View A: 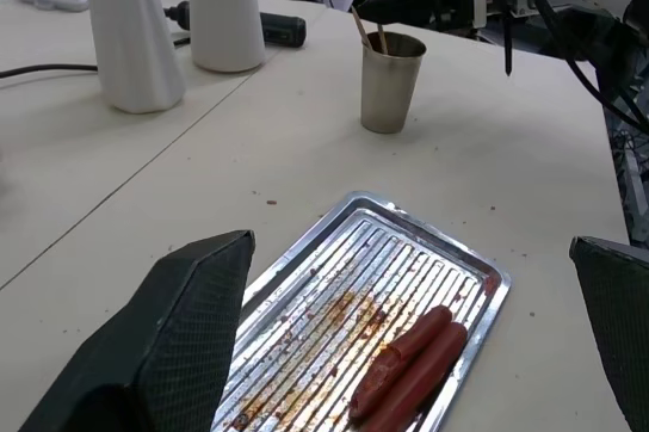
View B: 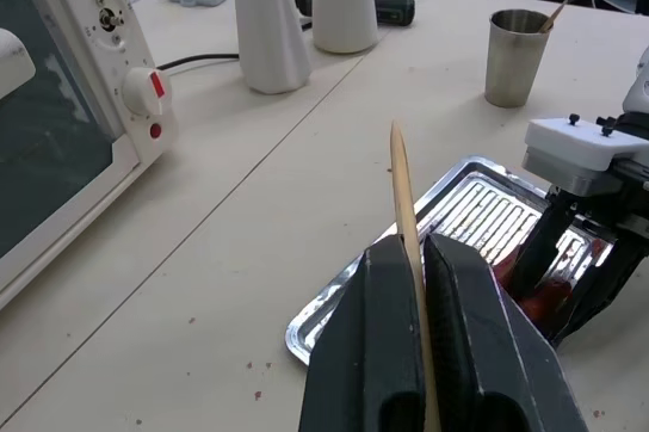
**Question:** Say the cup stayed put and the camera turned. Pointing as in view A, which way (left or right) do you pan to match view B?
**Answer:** left

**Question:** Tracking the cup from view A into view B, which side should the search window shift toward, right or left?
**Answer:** right

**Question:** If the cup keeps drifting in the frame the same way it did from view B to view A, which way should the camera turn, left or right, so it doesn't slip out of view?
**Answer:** left

